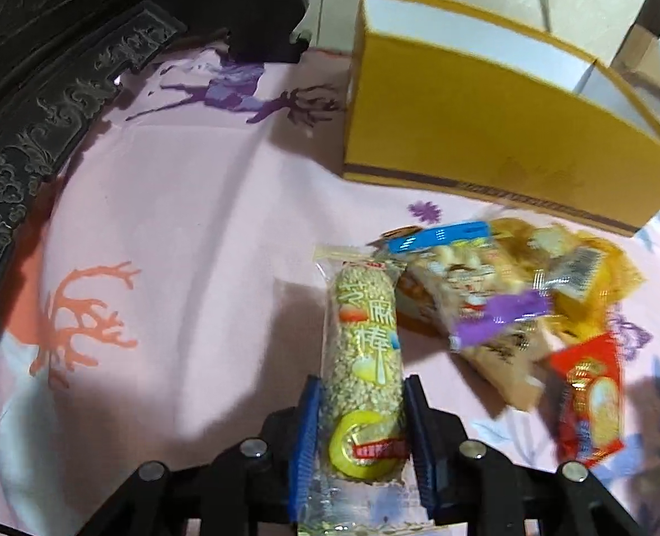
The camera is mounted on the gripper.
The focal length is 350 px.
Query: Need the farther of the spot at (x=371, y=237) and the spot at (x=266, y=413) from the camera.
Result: the spot at (x=371, y=237)
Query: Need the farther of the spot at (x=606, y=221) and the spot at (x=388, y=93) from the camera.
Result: the spot at (x=606, y=221)
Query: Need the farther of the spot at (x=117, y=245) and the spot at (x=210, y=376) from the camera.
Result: the spot at (x=117, y=245)
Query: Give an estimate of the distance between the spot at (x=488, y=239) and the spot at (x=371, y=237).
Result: 7.8cm
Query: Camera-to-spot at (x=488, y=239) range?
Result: 19.2cm
